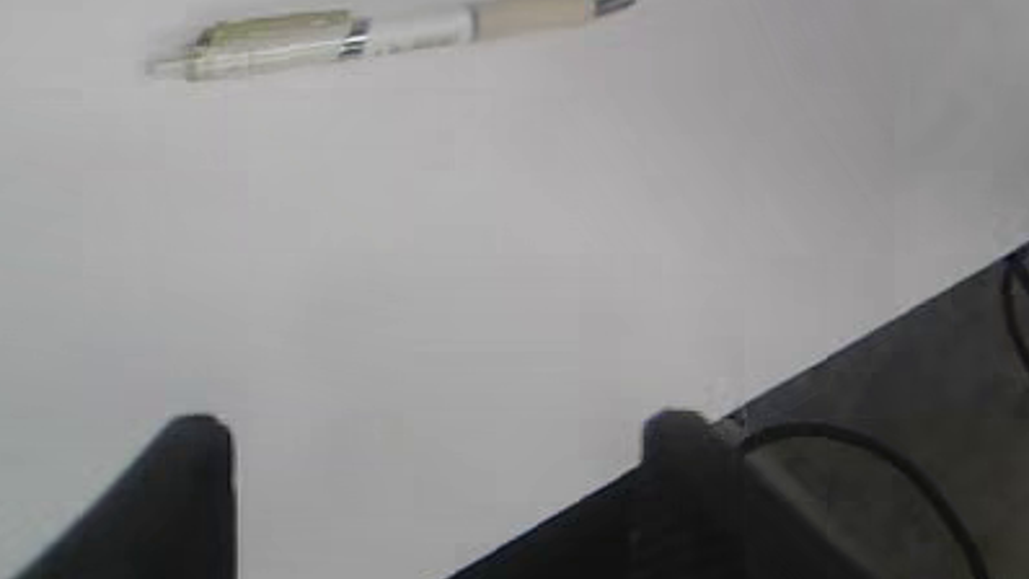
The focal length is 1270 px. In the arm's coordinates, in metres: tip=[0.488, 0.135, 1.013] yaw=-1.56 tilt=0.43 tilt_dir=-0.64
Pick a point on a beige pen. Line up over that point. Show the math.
Beige pen: pixel (262, 45)
Where the gripper would land: (189, 258)
Gap right in the picture ≈ 0.020 m
Gap up in the picture ≈ 0.060 m
Picture right, in the arm's axes = (cos(yaw), sin(yaw)) = (cos(-1.56), sin(-1.56)) = (0.011, -1.000)
Picture up, in the arm's axes = (-sin(yaw), cos(yaw)) = (1.000, 0.011)
Move = gap right · picture right + gap up · picture up = 0.020 · (0.011, -1.000) + 0.060 · (1.000, 0.011) = (0.060, -0.019) m
Goal = tip + move = (0.488, 0.135) + (0.060, -0.019) = (0.548, 0.116) m
Length of the move = √(0.060² + (-0.019)²) = 0.063 m
Lined up already (within 0.02 m)? 0.063 ≥ 0.02, so no
